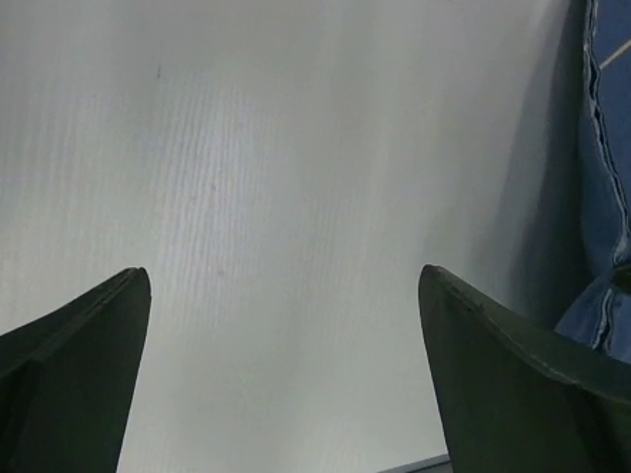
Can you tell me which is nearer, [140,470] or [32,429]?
[32,429]

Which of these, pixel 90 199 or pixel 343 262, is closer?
pixel 90 199

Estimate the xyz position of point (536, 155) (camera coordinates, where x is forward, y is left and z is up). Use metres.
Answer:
(0.434, -0.168, 0.063)

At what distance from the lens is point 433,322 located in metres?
0.137

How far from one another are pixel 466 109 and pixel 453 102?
0.014 metres

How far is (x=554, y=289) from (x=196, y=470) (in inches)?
13.08

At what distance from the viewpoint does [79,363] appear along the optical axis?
9.8cm

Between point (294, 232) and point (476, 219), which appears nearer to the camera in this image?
point (294, 232)

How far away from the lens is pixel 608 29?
1.392 feet

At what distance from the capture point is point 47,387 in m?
0.086

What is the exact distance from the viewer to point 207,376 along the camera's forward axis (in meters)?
0.329

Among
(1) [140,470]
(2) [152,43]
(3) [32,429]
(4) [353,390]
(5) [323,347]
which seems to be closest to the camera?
(3) [32,429]

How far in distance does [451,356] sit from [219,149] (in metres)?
0.201

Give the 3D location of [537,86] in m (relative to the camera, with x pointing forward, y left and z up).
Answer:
(0.414, -0.162, 0.110)

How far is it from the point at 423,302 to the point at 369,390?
0.274 meters

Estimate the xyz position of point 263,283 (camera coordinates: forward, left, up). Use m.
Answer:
(0.332, 0.031, -0.028)

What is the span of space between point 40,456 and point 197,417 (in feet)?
0.862

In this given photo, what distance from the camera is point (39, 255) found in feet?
0.845

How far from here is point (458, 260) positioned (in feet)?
1.373

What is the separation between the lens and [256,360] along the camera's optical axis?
34.5 cm

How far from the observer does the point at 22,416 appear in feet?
0.254

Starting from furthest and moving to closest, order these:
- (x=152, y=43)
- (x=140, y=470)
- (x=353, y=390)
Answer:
(x=353, y=390) → (x=140, y=470) → (x=152, y=43)

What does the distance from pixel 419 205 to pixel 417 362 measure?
0.404 ft
